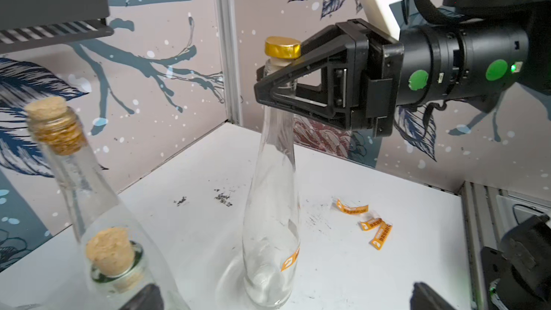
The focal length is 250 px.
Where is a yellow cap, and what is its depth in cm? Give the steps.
Position in the image: (279, 47)
Edge pixels: (265, 46), (300, 49)
Size in the image = √((300 − 265)² + (49 − 46)²) = 35 px
Real size ≈ 2.8 cm
Depth = focal length × real size ÷ size in the image = 250 × 2.8 ÷ 35 = 20.0 cm
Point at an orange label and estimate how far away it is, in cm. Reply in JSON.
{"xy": [290, 262], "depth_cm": 30.5}
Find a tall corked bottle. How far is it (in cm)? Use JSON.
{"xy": [126, 264], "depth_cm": 15.2}
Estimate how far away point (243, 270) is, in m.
0.436
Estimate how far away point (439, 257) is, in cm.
46.6
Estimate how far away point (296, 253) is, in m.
0.308
